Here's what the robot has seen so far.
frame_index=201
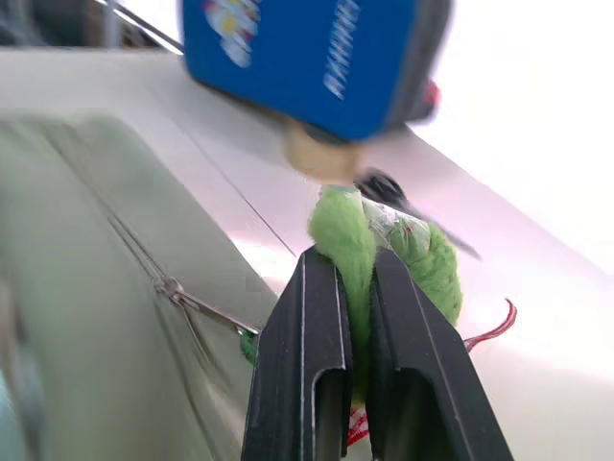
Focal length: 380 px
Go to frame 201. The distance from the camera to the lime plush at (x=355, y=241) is 7.5 centimetres.
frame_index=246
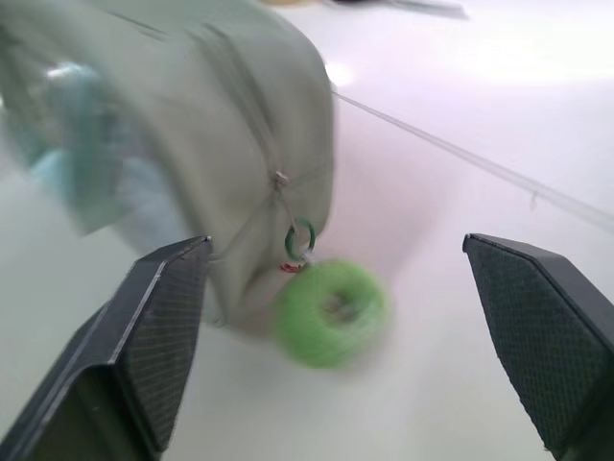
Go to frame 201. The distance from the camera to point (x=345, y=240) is 7.6 centimetres.
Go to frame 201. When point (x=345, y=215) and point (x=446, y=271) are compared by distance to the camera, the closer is point (x=345, y=215).
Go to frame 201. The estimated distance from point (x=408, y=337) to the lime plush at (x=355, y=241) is 2.2 centimetres.
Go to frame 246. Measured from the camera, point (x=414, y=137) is 31.1 centimetres away.
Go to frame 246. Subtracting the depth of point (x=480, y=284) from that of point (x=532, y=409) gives -2.2 centimetres.
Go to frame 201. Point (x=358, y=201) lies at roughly 8.4 centimetres from the camera.
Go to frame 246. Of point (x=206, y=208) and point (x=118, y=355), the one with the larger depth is point (x=206, y=208).
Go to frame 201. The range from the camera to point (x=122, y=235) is 27.9 centimetres.
